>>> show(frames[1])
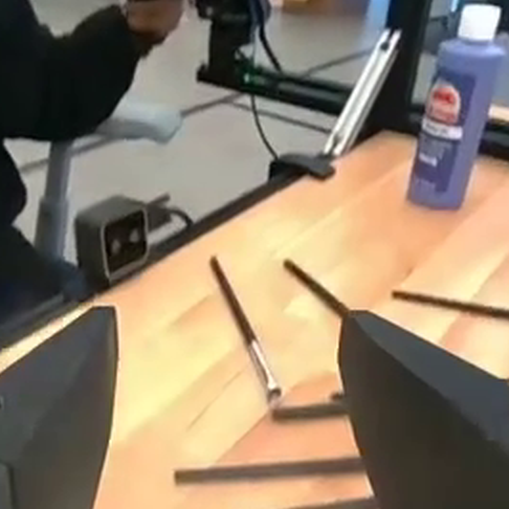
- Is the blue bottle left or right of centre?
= right
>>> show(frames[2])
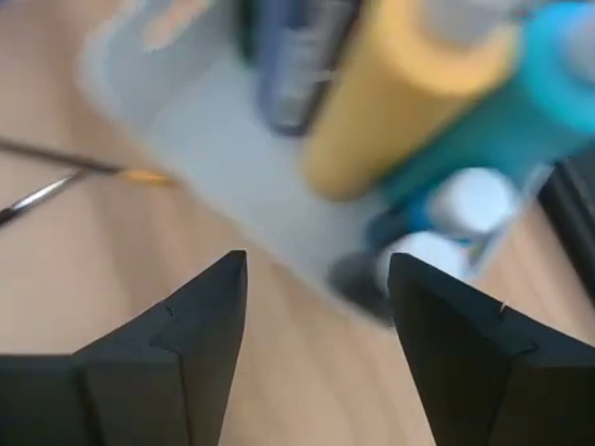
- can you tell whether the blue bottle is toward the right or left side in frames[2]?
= right
